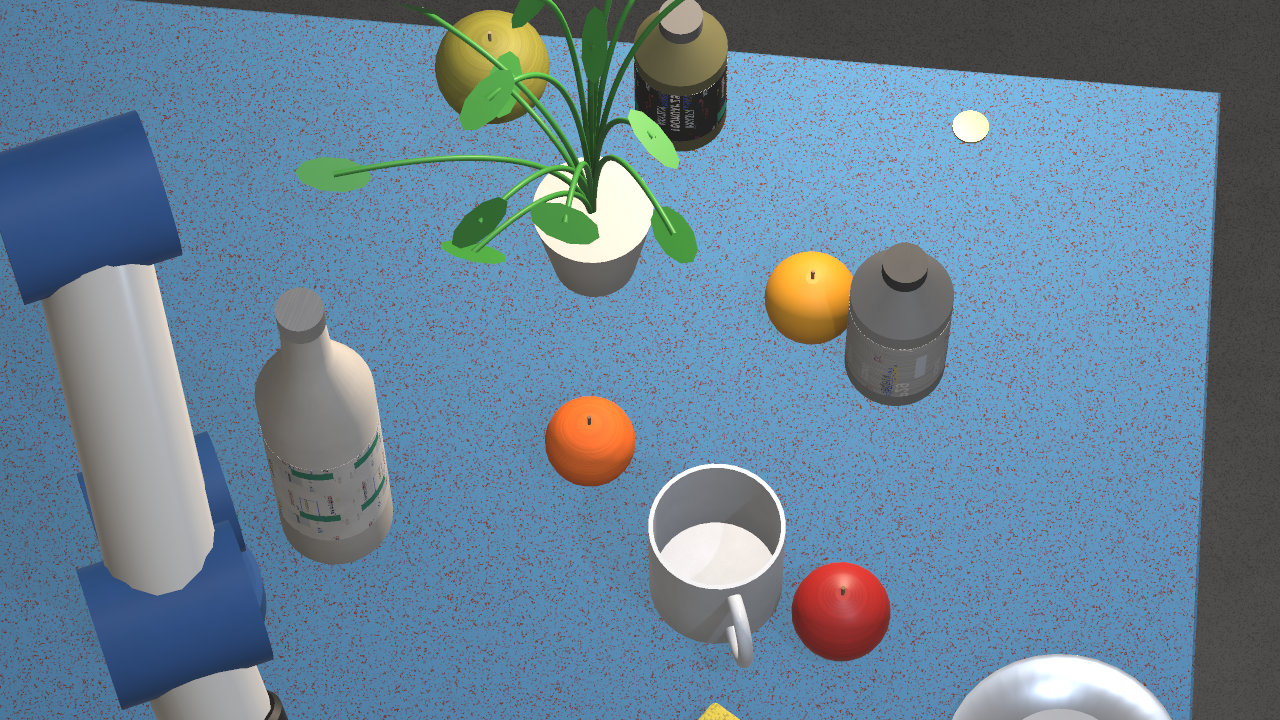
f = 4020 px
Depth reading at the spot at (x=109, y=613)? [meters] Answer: Roughly 2.13 m.
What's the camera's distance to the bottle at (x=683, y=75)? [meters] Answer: 2.75 m, roughly.
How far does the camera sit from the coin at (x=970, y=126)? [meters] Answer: Approximately 2.84 m.
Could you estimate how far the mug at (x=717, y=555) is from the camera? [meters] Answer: About 2.69 m from the camera.
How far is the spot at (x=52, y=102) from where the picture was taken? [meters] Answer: Close to 2.86 m.
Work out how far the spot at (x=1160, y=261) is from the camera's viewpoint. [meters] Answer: Close to 2.79 m.
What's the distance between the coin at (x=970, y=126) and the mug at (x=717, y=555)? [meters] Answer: ~0.38 m
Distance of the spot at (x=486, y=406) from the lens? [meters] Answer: The spot at (x=486, y=406) sits about 2.75 m away.
